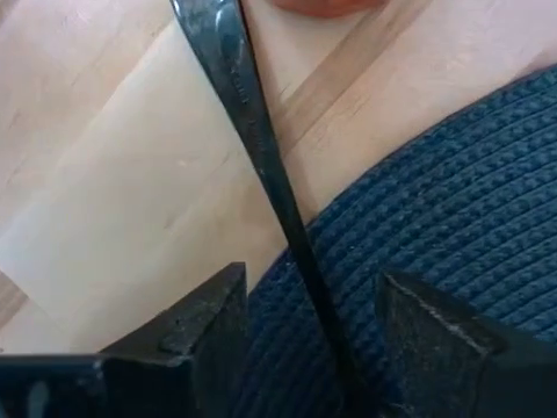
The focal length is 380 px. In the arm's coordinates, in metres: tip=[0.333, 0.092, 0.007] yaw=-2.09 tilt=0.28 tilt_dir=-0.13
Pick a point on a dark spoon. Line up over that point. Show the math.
Dark spoon: at (248, 128)
Going straight down, the gripper lands at: (311, 270)
Offset right in the picture ≈ -0.020 m
Offset up in the picture ≈ 0.045 m
Picture right, in the arm's axes = (cos(yaw), sin(yaw)) = (cos(-2.09), sin(-2.09)) = (-0.496, -0.868)
Picture up, in the arm's axes = (-sin(yaw), cos(yaw)) = (0.868, -0.496)
Move = offset right × picture right + offset up × picture up = -0.020 × (-0.496, -0.868) + 0.045 × (0.868, -0.496) = (0.049, -0.005) m
Goal = tip + move = (0.333, 0.092) + (0.049, -0.005) = (0.382, 0.087) m
Distance to move = √(0.049² + (-0.005)²) = 0.049 m
Lined up before moving (within 0.02 m)? 0.049 ≥ 0.02, so no
